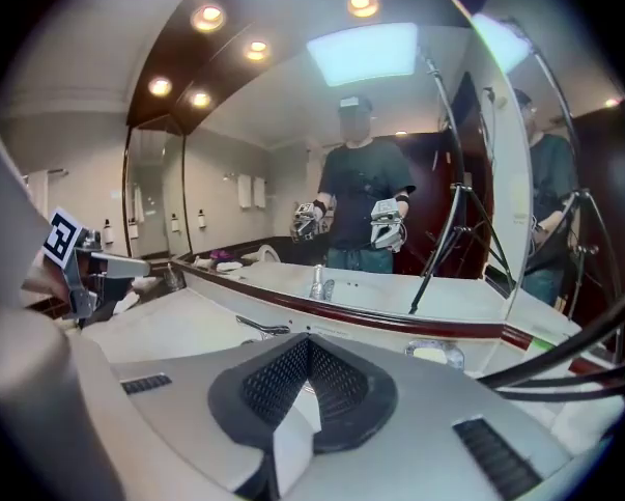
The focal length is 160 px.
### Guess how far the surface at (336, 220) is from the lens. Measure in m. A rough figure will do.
~0.90 metres.

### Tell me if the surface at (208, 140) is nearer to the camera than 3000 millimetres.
Yes.

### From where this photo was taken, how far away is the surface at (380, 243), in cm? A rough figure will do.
~49 centimetres.

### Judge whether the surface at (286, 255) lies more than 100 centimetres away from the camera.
Yes.

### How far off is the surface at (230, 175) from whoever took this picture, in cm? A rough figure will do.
~145 centimetres.

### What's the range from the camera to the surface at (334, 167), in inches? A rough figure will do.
~33 inches.

